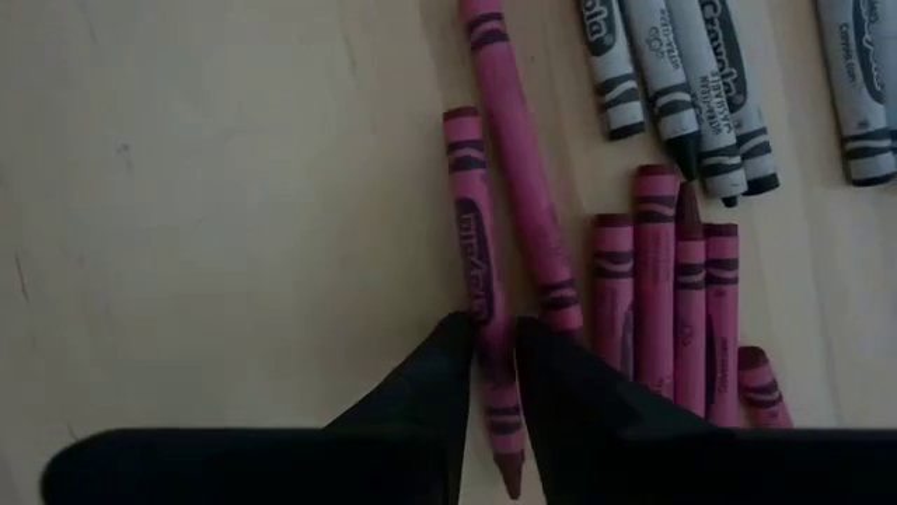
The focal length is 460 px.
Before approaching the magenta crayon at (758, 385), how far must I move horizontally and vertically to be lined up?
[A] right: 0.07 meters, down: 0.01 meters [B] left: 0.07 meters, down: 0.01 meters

[A]

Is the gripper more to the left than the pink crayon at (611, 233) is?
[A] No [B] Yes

[B]

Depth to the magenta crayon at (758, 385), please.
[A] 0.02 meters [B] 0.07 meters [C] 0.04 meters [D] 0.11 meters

[D]

